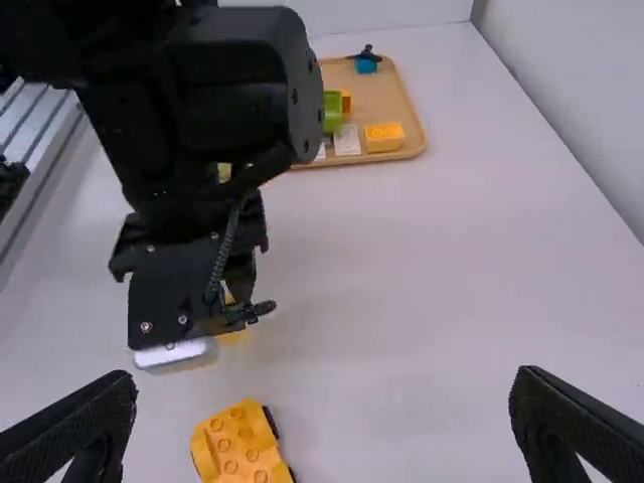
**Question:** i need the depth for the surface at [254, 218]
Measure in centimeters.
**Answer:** 26.4 cm

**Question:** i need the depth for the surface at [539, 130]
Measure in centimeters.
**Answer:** 53.4 cm

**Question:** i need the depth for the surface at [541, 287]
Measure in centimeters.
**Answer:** 37.9 cm

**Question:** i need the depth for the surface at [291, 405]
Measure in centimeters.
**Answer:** 32.1 cm

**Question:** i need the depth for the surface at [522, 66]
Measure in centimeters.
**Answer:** 63.4 cm

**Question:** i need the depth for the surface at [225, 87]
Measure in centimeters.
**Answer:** 17.8 cm

